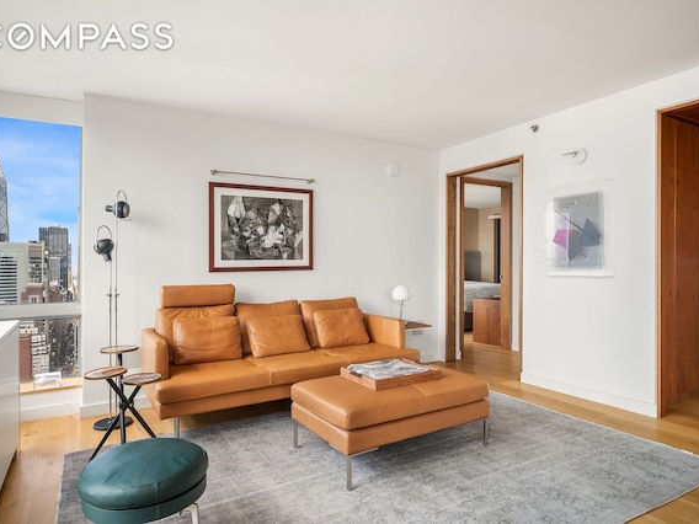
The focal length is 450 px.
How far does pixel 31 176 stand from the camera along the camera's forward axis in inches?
155

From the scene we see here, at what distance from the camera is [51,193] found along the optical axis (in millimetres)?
4000

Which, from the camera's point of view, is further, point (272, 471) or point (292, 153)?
point (292, 153)

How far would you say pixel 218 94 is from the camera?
3.89 metres

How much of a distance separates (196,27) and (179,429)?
8.79 feet

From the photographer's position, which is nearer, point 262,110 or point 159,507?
point 159,507

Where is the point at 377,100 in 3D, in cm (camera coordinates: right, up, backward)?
(25, 145, -406)

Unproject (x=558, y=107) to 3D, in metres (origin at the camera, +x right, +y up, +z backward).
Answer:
(1.97, 1.46, -4.28)

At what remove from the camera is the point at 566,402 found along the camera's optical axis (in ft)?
13.3

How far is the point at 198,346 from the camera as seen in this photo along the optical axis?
3707 mm

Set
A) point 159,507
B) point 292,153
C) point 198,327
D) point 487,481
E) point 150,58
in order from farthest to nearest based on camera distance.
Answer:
point 292,153 > point 198,327 > point 150,58 > point 487,481 > point 159,507

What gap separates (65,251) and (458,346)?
181 inches

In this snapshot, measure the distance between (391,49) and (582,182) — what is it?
2272mm

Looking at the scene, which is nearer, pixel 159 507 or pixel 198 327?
pixel 159 507

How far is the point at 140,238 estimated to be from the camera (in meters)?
4.05

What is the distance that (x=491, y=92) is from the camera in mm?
3894

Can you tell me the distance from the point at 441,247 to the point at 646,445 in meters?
3.24

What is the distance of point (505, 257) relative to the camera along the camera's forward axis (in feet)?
21.5

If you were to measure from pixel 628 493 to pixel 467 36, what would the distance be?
9.31ft

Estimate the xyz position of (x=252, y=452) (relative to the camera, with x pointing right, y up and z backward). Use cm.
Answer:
(-64, -127, -302)

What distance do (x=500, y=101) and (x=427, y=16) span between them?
170 centimetres

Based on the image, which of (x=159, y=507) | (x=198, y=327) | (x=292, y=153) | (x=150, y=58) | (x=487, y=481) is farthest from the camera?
(x=292, y=153)

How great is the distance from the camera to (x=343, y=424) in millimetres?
2496
